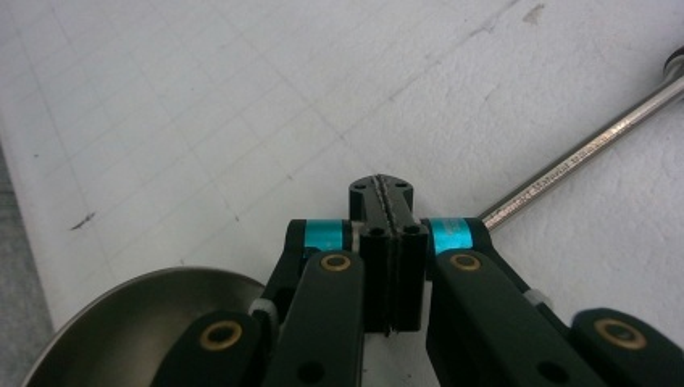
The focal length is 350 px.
Say which is nearer to the lens: point (536,173) or point (228,26).
I'd say point (536,173).
Say which is nearer to the lens: point (449,76) or point (160,123).
I'd say point (449,76).
Say which is nearer to the lens: point (26,74) or point (473,226).
I'd say point (473,226).
Please tell me the depth of point (168,65) as seen from the camera.
Close to 16.5 centimeters.
how far point (228,26) from point (536,173)
It's about 14.9 centimeters.
Determine the distance from point (449,76) to point (168,65).
I'd say 12.8 centimeters.
